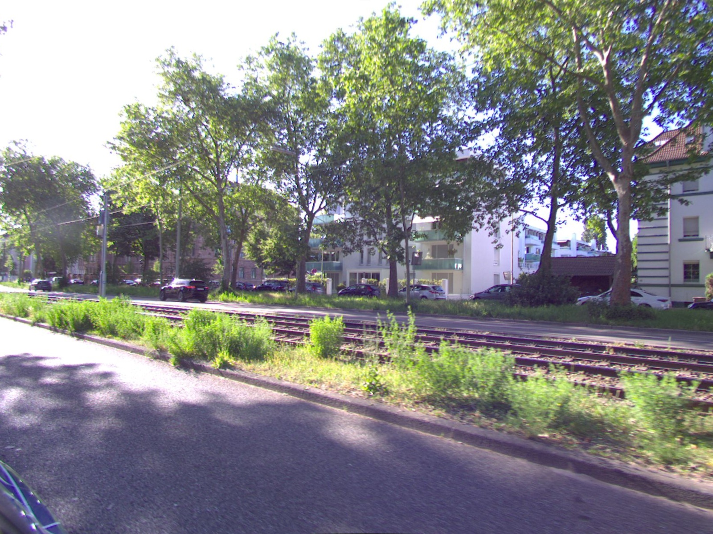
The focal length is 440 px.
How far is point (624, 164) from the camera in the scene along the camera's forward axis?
21.1 metres

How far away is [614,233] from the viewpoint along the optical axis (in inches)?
714

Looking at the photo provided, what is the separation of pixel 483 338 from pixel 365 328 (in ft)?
13.7

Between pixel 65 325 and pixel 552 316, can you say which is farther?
pixel 552 316

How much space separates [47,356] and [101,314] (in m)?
2.66

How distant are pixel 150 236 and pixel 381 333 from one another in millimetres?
46585

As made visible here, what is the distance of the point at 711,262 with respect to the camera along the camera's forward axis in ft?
103

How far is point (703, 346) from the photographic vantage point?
382 inches

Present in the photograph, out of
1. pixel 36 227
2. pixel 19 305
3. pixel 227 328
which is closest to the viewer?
pixel 227 328

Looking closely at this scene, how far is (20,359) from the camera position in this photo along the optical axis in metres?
7.93

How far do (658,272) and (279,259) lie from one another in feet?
139

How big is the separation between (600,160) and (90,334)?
21.1m

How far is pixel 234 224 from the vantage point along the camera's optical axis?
44.0 meters

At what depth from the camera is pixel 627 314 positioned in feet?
54.6

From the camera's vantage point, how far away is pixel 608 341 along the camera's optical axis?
423 inches

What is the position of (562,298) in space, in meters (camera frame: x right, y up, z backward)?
(10.42, -1.54, -22.17)

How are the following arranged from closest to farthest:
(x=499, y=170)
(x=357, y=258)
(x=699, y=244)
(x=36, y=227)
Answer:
(x=499, y=170) < (x=699, y=244) < (x=357, y=258) < (x=36, y=227)

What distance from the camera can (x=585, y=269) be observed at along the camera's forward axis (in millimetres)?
37008

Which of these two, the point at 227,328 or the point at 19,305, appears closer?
the point at 227,328

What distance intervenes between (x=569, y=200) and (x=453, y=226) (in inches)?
404

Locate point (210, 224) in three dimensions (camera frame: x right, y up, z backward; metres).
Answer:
(-13.79, 3.96, -42.47)

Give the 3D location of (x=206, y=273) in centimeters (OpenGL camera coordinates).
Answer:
(-1624, -66, -4871)

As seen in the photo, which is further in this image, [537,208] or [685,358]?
[537,208]
